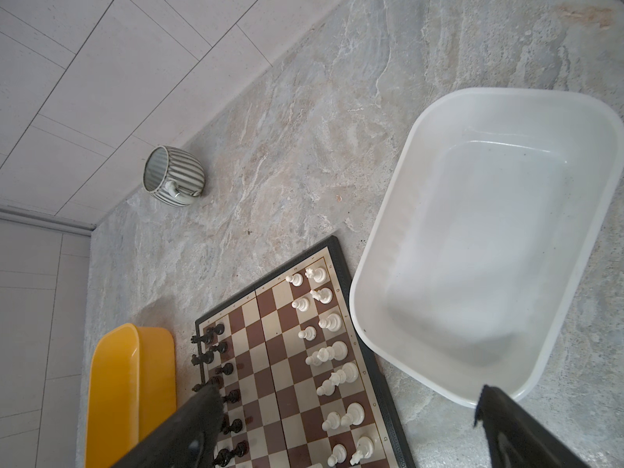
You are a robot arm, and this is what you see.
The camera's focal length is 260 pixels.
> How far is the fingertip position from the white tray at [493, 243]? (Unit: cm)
23.6 centimeters
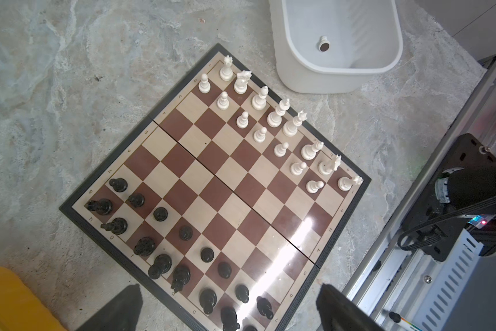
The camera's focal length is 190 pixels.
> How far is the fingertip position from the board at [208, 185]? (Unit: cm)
16.2 centimeters
